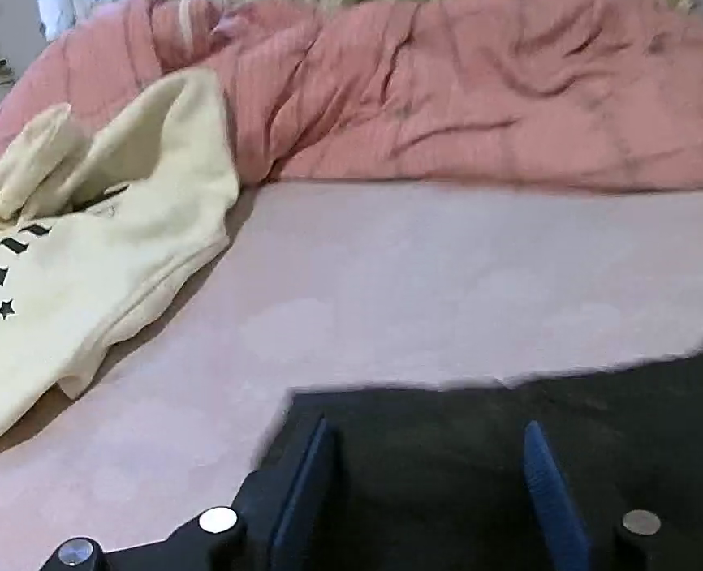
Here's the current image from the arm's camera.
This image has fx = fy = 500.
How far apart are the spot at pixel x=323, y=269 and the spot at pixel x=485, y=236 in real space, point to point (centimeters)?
13.3 centimeters
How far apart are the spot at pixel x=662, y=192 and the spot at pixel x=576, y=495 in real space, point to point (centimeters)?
43.5 centimeters
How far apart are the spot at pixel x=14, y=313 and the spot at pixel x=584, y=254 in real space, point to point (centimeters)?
43.5 centimeters
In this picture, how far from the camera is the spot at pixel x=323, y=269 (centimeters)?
39.3 centimeters
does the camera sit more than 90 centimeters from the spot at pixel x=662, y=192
No
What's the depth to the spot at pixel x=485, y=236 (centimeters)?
39.4 centimeters
